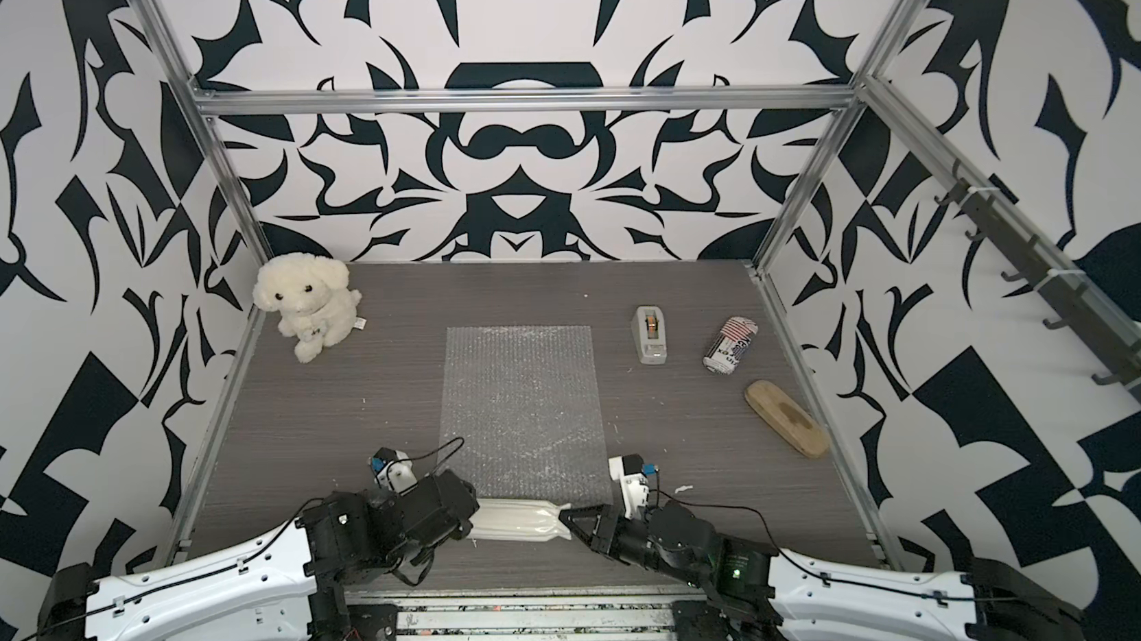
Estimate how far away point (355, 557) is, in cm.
50.3
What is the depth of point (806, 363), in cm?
111.8
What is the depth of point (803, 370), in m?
1.103
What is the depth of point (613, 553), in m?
0.693
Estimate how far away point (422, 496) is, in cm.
55.0
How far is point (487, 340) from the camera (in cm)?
108.4
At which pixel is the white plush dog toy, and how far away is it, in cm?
(320, 308), 99.7 cm
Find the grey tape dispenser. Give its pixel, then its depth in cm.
(650, 324), 105.7 cm
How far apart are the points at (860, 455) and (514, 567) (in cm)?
67.0
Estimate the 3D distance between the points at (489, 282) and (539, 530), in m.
0.634
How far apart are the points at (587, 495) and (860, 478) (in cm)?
52.0
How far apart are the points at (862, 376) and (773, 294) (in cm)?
33.5
